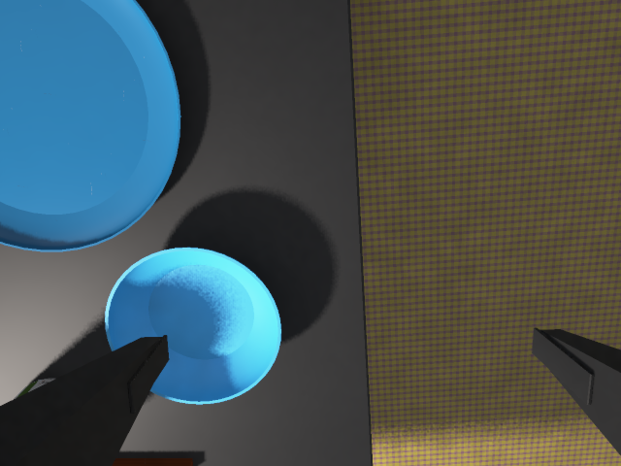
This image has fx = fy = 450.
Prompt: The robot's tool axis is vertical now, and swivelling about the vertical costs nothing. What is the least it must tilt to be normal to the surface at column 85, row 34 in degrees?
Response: Around 0 degrees.

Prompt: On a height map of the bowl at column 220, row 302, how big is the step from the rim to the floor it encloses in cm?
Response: Around 2.6 cm.

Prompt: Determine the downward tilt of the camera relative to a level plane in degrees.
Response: Around 73 degrees.

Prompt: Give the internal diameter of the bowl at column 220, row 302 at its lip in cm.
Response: Around 12.6 cm.

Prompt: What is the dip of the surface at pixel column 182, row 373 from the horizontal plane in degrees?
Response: Around 46 degrees.

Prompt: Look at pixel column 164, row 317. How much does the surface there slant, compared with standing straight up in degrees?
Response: Around 90 degrees.

